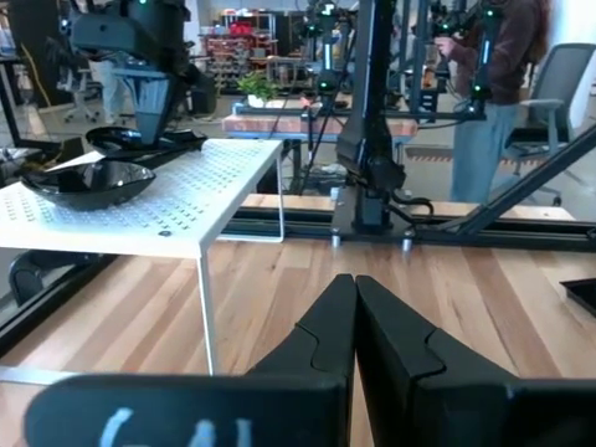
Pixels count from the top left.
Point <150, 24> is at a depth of 390 millimetres.
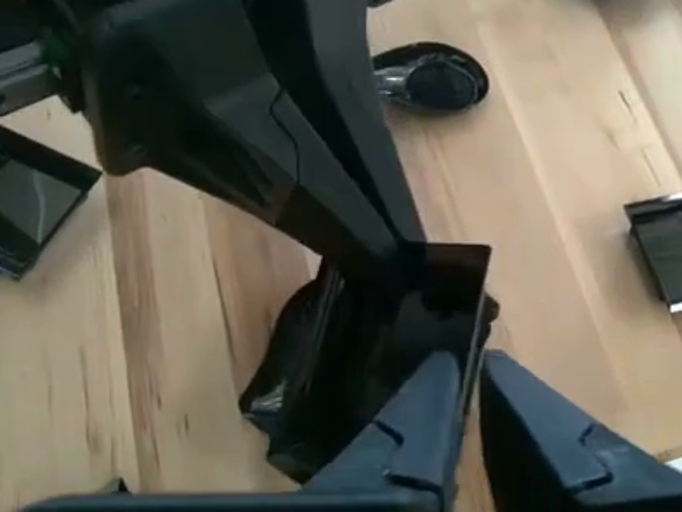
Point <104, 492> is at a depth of 237 millimetres.
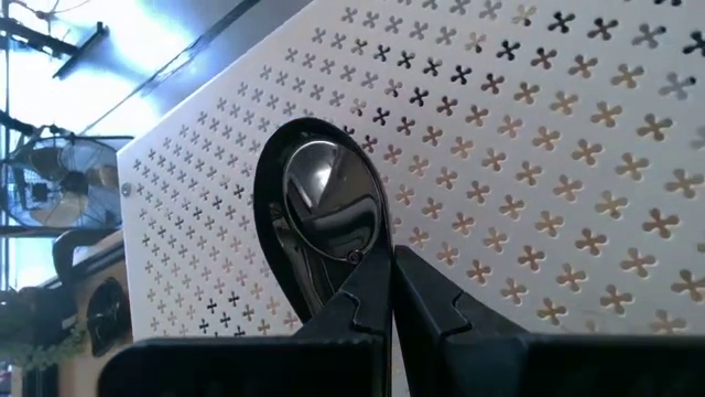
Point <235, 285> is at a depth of 167 millimetres.
